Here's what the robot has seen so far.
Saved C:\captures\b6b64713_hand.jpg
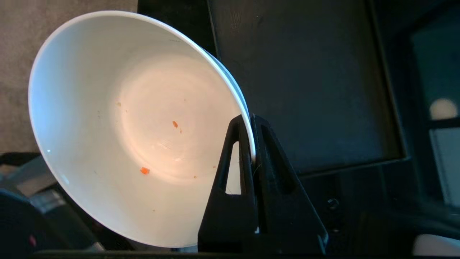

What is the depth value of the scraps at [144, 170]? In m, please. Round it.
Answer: 0.18 m
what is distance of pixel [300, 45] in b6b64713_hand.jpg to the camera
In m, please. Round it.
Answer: 0.37 m
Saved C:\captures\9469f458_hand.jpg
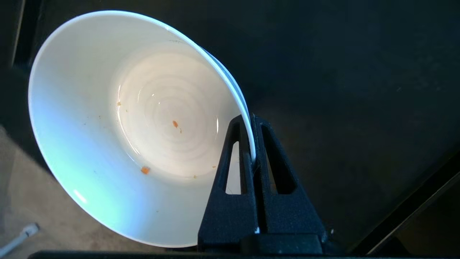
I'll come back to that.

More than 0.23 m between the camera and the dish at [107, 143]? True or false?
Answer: False
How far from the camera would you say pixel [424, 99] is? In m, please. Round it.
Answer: 0.17 m
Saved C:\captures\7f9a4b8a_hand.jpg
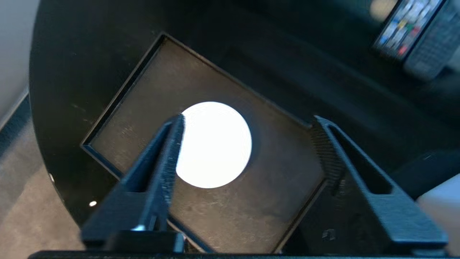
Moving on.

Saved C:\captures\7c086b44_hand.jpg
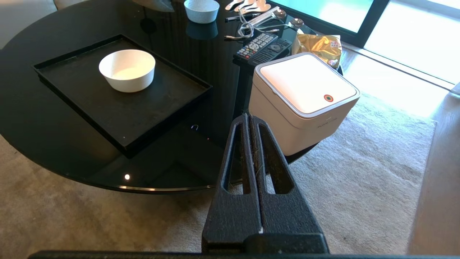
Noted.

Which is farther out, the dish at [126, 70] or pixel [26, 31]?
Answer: Pixel [26, 31]
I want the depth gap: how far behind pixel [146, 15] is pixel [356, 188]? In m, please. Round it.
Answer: 0.12 m
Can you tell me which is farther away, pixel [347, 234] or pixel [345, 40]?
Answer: Pixel [345, 40]
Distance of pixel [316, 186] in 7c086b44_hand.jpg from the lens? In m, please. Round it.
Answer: 0.91 m
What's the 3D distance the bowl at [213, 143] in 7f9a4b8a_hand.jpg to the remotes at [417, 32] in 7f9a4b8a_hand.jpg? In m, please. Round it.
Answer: 0.35 m
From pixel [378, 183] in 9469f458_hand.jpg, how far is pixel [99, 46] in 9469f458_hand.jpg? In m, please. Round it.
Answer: 0.23 m
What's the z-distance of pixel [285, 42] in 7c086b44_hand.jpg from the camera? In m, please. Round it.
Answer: 0.72 m
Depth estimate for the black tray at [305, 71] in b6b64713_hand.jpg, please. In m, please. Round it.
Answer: 0.36 m
